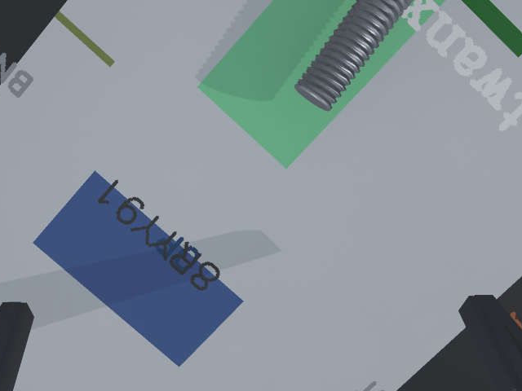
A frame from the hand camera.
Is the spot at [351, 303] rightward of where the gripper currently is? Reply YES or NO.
YES
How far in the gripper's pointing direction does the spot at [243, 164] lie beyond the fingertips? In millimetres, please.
43 mm
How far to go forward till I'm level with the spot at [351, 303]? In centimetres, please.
1.7 cm
